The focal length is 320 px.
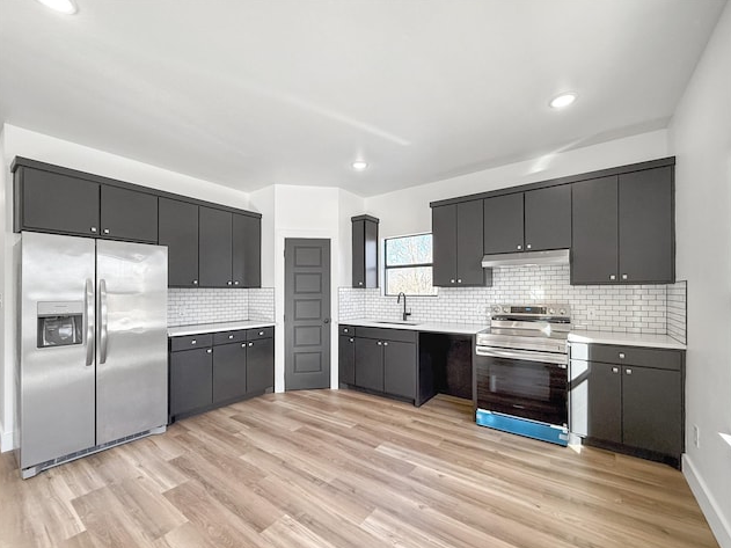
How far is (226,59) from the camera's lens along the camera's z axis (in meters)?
1.99

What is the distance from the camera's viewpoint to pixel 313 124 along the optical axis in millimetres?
2797

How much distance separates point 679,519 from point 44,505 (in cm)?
385

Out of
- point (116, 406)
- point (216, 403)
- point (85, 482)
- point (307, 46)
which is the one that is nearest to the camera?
point (307, 46)

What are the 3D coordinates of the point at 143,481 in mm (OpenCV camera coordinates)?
(-1569, 1461, 2268)

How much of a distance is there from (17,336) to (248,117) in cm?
244

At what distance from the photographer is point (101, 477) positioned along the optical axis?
7.58 ft

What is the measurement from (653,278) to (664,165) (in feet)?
3.11

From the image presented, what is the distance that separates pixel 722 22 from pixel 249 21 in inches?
98.5

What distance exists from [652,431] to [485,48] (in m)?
3.00

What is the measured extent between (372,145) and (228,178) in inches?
82.8

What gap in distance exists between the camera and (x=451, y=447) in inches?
108

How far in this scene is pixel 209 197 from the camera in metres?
4.32

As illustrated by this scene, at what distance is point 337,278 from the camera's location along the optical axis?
177 inches

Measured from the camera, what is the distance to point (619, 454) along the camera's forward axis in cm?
262

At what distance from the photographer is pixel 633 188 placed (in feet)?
9.23

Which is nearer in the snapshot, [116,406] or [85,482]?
[85,482]

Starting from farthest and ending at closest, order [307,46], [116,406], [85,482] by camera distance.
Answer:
1. [116,406]
2. [85,482]
3. [307,46]

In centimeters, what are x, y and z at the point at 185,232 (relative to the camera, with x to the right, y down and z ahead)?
(-204, -48, 365)

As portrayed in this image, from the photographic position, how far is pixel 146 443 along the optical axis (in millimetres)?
2839

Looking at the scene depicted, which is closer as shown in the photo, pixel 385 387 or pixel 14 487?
pixel 14 487

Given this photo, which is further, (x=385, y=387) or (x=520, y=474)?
(x=385, y=387)

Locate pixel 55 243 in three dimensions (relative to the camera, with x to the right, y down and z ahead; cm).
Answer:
(-237, -23, 245)
